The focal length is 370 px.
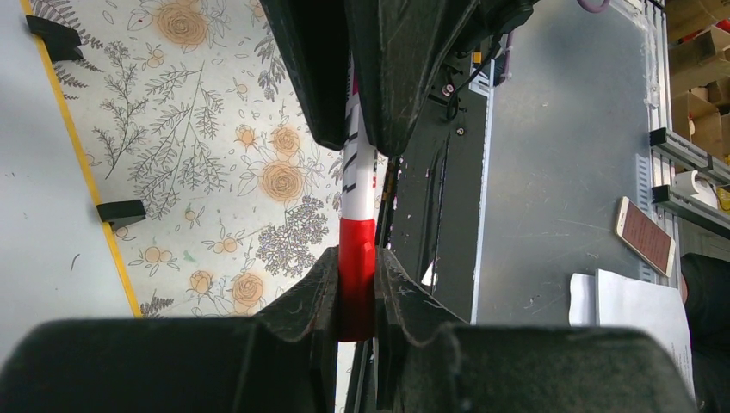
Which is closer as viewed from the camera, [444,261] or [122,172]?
[122,172]

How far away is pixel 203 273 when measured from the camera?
316 millimetres

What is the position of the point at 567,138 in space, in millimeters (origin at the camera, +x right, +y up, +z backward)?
(311, 112, -568)

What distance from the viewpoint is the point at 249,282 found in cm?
33.1

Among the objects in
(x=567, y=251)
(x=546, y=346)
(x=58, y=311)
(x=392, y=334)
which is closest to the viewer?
(x=546, y=346)

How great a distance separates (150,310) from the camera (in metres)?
0.294

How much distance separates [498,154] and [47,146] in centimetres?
46.4

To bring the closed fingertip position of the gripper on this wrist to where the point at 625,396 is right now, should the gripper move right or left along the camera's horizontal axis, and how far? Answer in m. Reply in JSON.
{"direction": "right", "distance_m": 0.023}

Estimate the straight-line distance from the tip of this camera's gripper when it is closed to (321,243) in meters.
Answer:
0.223

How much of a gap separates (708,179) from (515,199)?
0.537m

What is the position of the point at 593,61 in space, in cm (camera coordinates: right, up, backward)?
(39.4, 25.9, -63.6)

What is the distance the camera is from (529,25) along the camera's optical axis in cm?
57.3

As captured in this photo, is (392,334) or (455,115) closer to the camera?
(392,334)

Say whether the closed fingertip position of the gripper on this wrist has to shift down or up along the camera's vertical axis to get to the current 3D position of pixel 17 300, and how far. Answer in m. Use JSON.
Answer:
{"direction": "down", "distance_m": 0.032}

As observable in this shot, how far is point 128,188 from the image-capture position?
302 mm

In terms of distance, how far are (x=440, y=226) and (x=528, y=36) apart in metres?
0.358

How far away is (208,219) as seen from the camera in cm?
32.5

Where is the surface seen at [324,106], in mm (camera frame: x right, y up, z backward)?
(-12, 29, -102)

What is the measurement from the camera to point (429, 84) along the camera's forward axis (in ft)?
0.330

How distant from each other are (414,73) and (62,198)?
0.267m

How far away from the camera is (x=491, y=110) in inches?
19.75

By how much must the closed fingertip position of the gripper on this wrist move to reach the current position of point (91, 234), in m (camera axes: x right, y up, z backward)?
(-0.190, 0.002, -0.107)

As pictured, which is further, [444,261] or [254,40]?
[444,261]

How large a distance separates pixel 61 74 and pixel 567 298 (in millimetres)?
612

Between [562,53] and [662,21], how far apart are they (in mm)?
384

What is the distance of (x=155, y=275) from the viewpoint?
0.300 m

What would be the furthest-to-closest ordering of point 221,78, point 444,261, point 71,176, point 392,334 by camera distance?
point 444,261 → point 221,78 → point 71,176 → point 392,334
